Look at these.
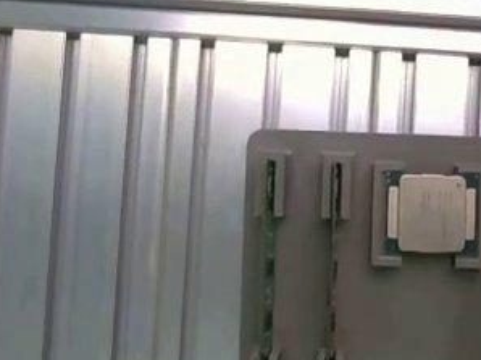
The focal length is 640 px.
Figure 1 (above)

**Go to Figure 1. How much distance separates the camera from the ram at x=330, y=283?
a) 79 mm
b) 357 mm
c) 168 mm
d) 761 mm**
b

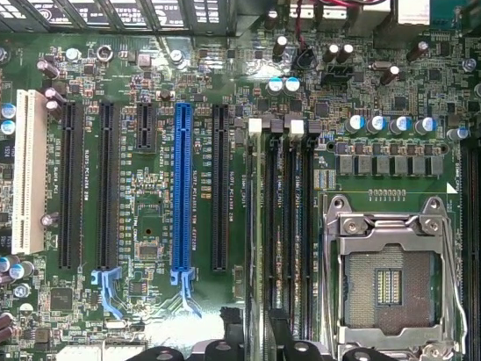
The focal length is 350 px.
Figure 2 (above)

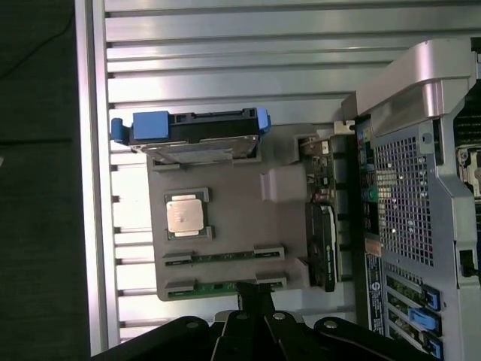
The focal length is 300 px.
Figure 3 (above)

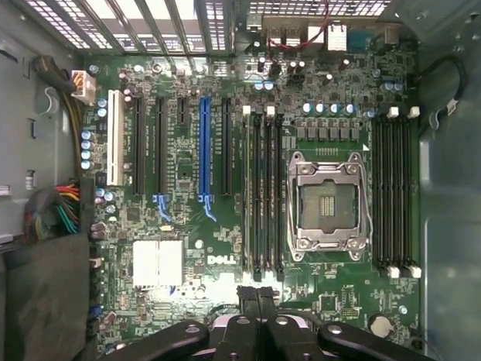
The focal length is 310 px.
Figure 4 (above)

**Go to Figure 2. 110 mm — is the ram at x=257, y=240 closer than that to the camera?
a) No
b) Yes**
a

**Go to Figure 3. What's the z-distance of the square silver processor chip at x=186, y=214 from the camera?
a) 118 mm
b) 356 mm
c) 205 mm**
b

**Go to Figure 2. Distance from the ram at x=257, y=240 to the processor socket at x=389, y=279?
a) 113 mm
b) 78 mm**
b

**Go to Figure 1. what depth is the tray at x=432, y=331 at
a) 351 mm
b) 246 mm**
a

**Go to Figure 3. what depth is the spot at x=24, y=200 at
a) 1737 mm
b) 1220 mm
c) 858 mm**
b

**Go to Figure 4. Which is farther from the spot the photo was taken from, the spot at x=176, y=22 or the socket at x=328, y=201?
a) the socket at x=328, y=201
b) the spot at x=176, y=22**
a

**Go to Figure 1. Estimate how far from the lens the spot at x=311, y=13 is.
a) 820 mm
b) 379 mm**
b

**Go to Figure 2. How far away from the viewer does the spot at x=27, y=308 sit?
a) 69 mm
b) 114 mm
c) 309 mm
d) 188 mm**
d

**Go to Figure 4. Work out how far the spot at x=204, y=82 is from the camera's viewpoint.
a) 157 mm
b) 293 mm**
b

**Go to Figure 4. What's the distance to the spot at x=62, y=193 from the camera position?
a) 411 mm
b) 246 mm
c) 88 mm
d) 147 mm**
b

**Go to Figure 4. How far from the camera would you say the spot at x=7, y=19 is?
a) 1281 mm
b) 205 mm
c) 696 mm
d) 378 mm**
b

